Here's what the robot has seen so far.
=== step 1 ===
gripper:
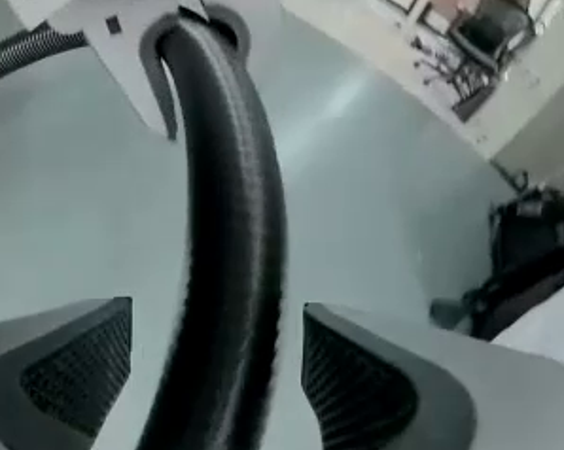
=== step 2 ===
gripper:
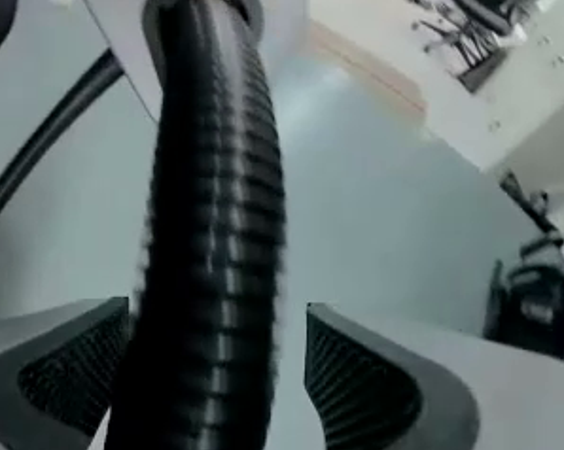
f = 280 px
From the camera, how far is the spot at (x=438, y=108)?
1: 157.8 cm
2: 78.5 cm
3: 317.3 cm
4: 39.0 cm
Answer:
1: 157.8 cm
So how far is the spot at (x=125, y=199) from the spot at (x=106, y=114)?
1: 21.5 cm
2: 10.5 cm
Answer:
1: 21.5 cm
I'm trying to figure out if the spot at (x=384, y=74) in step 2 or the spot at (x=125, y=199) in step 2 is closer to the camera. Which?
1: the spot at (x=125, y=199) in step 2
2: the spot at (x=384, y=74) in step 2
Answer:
1: the spot at (x=125, y=199) in step 2
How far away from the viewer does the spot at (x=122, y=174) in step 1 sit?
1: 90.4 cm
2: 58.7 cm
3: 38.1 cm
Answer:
3: 38.1 cm
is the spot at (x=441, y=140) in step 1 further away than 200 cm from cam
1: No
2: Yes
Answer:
1: No
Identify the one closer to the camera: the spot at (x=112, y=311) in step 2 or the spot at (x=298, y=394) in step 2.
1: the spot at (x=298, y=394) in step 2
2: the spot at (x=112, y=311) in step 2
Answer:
2: the spot at (x=112, y=311) in step 2
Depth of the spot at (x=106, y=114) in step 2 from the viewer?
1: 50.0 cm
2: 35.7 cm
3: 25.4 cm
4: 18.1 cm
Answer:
1: 50.0 cm
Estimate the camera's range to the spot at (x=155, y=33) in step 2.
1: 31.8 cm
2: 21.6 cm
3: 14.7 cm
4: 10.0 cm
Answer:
4: 10.0 cm
